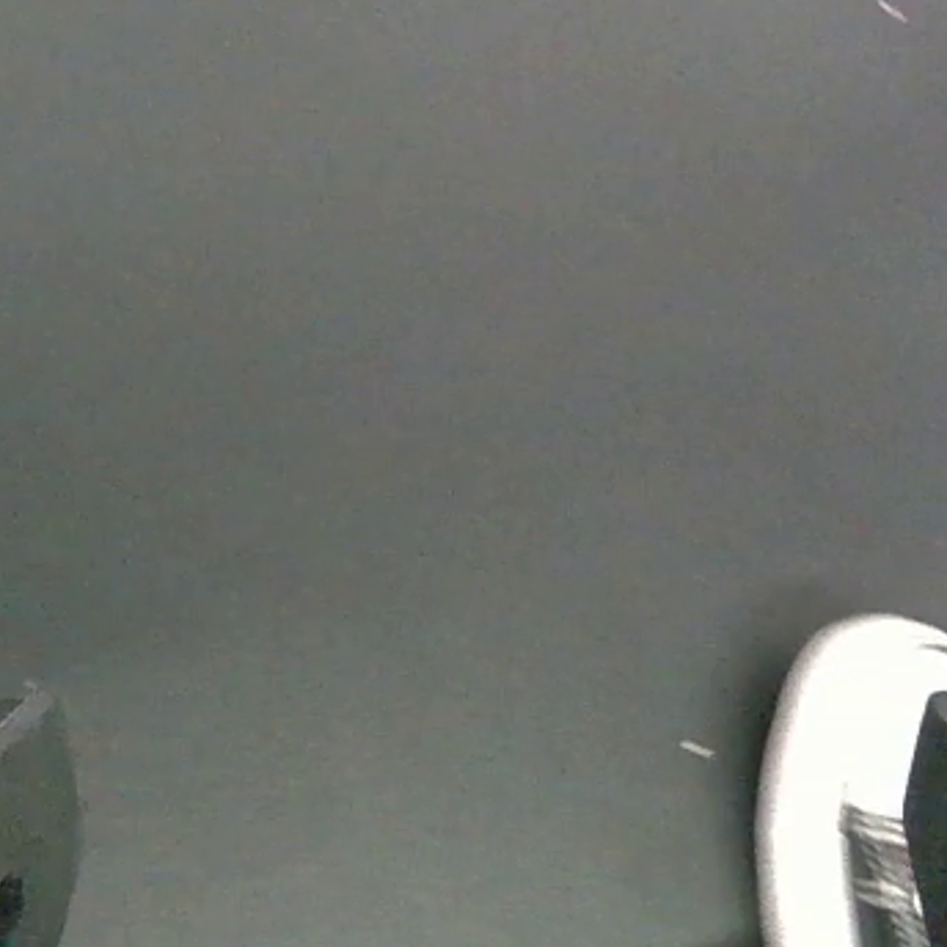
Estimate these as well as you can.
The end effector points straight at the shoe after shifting 82 millimetres to the right and 150 millimetres down.
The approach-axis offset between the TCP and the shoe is 103 millimetres.
